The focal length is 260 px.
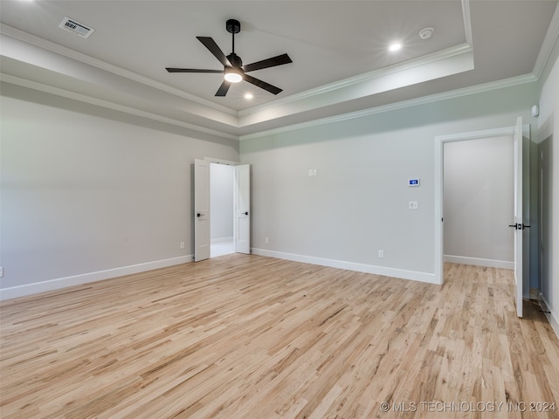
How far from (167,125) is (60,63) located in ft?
6.34

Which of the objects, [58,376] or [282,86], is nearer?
[58,376]

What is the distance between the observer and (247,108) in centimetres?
550

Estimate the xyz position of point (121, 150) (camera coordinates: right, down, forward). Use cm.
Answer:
(-276, -103, 454)

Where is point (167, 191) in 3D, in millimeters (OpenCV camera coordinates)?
(-2232, -356, 5160)

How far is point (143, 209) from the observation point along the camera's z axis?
15.8 ft

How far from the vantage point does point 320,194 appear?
17.4 feet

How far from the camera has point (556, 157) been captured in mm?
2539

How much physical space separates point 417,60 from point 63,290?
5.96 meters

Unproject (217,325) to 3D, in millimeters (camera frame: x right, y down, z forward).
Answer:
(-645, 1212, 2719)

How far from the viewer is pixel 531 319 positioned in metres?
2.79

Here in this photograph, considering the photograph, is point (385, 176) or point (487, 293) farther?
point (385, 176)

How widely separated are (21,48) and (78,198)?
199 centimetres

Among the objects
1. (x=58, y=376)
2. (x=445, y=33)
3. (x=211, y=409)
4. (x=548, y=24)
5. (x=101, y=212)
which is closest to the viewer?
(x=211, y=409)

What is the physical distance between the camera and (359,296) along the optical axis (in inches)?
139

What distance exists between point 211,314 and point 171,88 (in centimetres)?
375

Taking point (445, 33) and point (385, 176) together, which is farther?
point (385, 176)

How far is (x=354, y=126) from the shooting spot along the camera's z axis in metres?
4.83

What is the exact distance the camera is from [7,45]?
2926 millimetres

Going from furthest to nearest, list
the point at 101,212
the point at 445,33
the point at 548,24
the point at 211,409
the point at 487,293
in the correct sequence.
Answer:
the point at 101,212, the point at 487,293, the point at 445,33, the point at 548,24, the point at 211,409

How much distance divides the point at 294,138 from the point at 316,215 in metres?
1.75

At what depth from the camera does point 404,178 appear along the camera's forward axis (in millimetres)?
4301

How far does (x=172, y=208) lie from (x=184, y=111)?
1.89 meters
